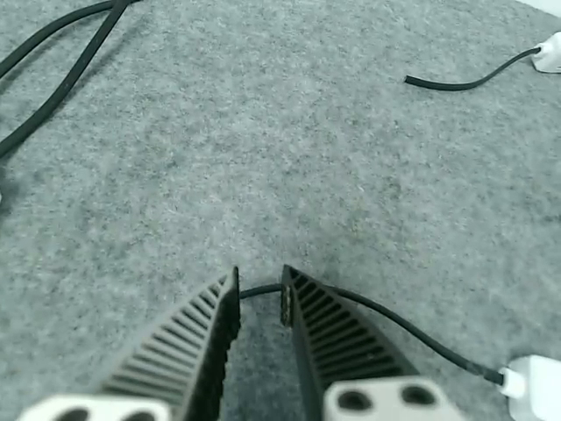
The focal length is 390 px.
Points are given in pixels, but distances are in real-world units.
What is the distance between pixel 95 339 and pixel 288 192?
106 millimetres

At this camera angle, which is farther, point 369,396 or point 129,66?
point 129,66

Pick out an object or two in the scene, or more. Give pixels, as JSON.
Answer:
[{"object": "black cable", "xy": [402, 322]}]

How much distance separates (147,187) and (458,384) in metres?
0.16

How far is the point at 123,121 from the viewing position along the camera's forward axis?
196mm

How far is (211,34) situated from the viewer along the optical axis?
234mm

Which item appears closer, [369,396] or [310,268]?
[369,396]

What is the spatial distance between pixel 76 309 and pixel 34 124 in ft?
0.30

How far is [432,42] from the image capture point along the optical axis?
276 millimetres

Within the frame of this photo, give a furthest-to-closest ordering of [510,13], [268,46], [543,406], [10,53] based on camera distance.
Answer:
[510,13]
[268,46]
[10,53]
[543,406]

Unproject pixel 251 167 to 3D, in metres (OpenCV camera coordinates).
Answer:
(-0.014, -0.023, 0.198)

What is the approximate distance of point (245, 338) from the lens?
16.3 centimetres

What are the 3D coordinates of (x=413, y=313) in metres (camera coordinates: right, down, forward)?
(0.062, 0.047, 0.183)

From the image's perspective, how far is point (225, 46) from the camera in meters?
0.23

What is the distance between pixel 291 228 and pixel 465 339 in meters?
0.10

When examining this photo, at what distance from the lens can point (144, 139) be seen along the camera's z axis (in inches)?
7.64

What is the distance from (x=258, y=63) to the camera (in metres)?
0.23

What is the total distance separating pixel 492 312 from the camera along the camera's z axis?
0.19 m
